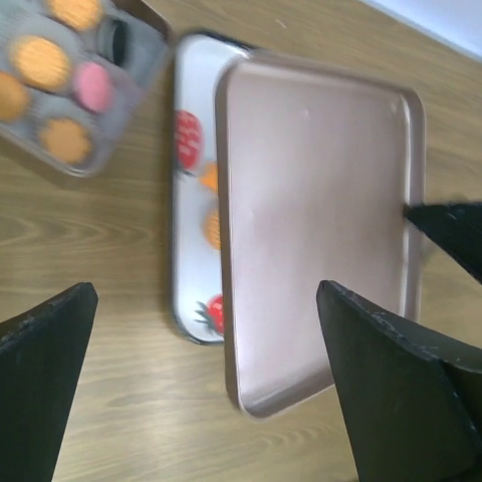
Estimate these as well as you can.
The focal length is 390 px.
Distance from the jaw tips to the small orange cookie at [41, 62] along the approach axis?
I'd say 269 mm.
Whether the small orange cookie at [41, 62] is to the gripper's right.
nope
